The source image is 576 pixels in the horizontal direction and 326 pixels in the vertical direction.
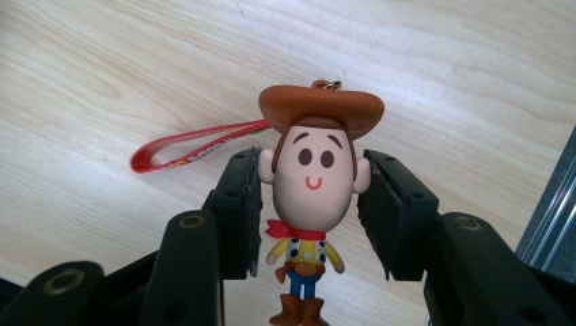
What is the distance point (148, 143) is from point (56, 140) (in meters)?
0.06

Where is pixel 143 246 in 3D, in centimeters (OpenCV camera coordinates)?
(-9.1, 5.3, 18.7)

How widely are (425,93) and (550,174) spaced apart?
0.335ft

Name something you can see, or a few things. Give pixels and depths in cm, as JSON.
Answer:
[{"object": "red strap", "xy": [184, 148], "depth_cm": 18.5}]

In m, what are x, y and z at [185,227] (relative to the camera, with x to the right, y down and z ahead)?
(-0.024, 0.015, 0.071)

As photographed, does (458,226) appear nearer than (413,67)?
Yes

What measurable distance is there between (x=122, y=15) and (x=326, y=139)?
6.49 inches

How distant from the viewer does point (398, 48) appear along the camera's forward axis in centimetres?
18.7

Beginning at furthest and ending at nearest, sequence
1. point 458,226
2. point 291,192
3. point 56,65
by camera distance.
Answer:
point 56,65 > point 291,192 > point 458,226

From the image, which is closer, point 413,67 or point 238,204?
point 238,204

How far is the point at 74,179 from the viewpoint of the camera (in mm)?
184

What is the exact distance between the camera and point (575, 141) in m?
0.22

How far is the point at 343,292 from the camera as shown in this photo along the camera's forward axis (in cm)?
19.4

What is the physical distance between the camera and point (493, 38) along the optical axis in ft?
0.62

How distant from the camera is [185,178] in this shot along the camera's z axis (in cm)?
18.6

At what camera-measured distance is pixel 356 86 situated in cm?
18.7

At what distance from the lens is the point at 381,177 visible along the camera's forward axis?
93 mm

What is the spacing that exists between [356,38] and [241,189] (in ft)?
0.48
